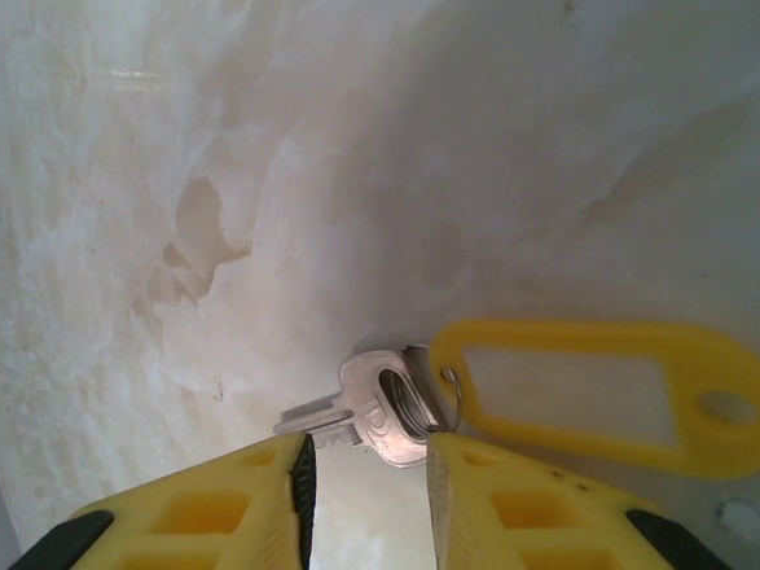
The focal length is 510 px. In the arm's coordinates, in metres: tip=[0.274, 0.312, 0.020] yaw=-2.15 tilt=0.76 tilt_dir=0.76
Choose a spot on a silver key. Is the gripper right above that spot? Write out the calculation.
Silver key: pixel (381, 412)
Spot straight below the gripper: (406, 431)
Gap right in the image ~ -0.008 m
Gap up in the image ~ 0.001 m
Image right, in the arm's axes = (cos(yaw), sin(yaw)) = (cos(-2.15), sin(-2.15)) = (-0.547, -0.837)
Image up, in the arm's axes = (-sin(yaw), cos(yaw)) = (0.837, -0.547)
Move = gap right * image right + gap up * image up = -0.008 * (-0.547, -0.837) + 0.001 * (0.837, -0.547) = (0.005, 0.006) m
New position = tip + move = (0.274, 0.312) + (0.005, 0.006) = (0.279, 0.318) m
Distance to move = sqrt(0.005**2 + 0.006**2) = 0.008 m
Lined up (within 0.02 m)? 0.008 < 0.02, so yes
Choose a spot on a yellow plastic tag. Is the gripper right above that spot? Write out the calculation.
Yellow plastic tag: pixel (601, 382)
Spot straight below the gripper: (406, 431)
Gap right in the image ~ 0.034 m
Gap up in the image ~ 0.023 m
Image right, in the arm's axes = (cos(yaw), sin(yaw)) = (cos(-2.15), sin(-2.15)) = (-0.547, -0.837)
Image up, in the arm's axes = (-sin(yaw), cos(yaw)) = (0.837, -0.547)
Move = gap right * image right + gap up * image up = 0.034 * (-0.547, -0.837) + 0.023 * (0.837, -0.547) = (0.001, -0.041) m
New position = tip + move = (0.274, 0.312) + (0.001, -0.041) = (0.275, 0.271) m
Distance to move = sqrt(0.001**2 + (-0.041)**2) = 0.041 m
Lined up (within 0.02 m)? 0.041 >= 0.02, so no
